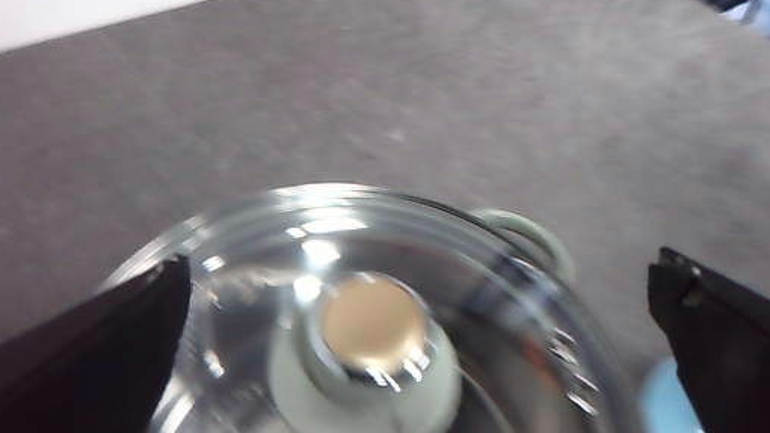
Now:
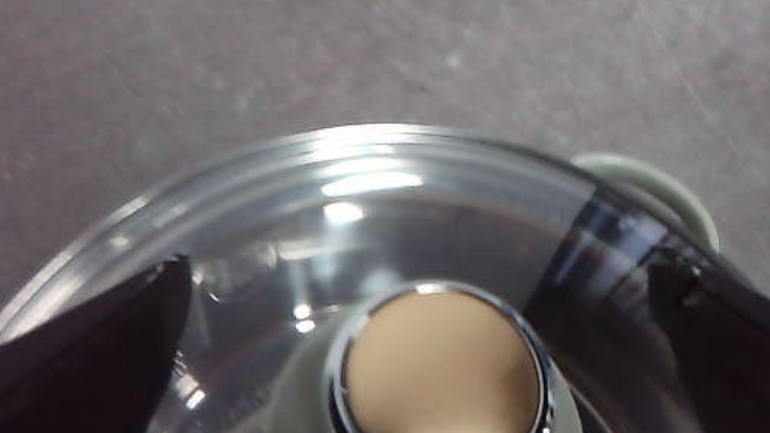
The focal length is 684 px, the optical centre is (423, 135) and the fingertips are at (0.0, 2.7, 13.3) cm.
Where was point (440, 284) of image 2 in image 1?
[374, 276]
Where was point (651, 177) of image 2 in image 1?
[531, 228]
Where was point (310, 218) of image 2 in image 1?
[287, 251]
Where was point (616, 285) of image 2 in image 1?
[505, 307]
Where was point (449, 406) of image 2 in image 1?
[374, 337]
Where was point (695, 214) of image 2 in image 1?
[558, 256]
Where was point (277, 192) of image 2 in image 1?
[265, 231]
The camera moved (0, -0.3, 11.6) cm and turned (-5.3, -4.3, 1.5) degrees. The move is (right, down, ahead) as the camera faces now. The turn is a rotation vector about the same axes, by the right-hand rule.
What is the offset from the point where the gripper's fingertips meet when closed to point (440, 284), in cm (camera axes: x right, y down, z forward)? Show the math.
Match in image 1: (374, 276)
Lens distortion: small
Without the rotation = (374, 276) rotated by (5.3, 4.3, -1.5) degrees = (429, 211)
Disparity in y = 211 − 284 = -73 px
Pixels from centre = 211 − 135 = 76 px
Depth = (focal length × move down − pixels from centre × move ahead) / disparity = (684 × (-0.3) − 76 × 11.6) / (-73) = (-205.2 − 881.6) / (-73) = -1086.8 / (-73) = 14.9 cm
Right of the camera = (x − centre x) × depth / focal length = (440 − 423) × 14.9 / 684 = 0.4 cm
Down from the camera = (y − centre y) × depth / focal length = (284 − 135) × 14.9 / 684 = 3.2 cm
Offset = (right, down, depth) − fingertips = (0.4, 3.2, 14.9) − (0.0, 2.7, 13.3) = (0.4, 0.5, 1.6) cm
Between the fingers? maybe
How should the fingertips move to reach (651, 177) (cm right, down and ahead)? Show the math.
Match in image 1: (531, 228)
Lens distortion: small
Without the rotation = (531, 228) rotated by (5.3, 4.3, -1.5) degrees = (585, 162)
Disparity in x = 585 − 651 = -66 px
Pixels from centre = 585 − 423 = 162 px
Depth = (focal length × move right − pixels from centre × move ahead) / disparity = (684 × 0 − 162 × 11.6) / (-66) = (0 − 1879.2) / (-66) = -1879.2 / (-66) = 28.5 cm
Right of the camera = (x − centre x) × depth / focal length = (651 − 423) × 28.5 / 684 = 9.5 cm
Down from the camera = (y − centre y) × depth / focal length = (177 − 135) × 28.5 / 684 = 1.8 cm
Offset = (right, down, depth) − fingertips = (9.5, 1.8, 28.5) − (0.0, 2.7, 13.3) = (9.5, -0.9, 15.2) cm
Between the fingers? no
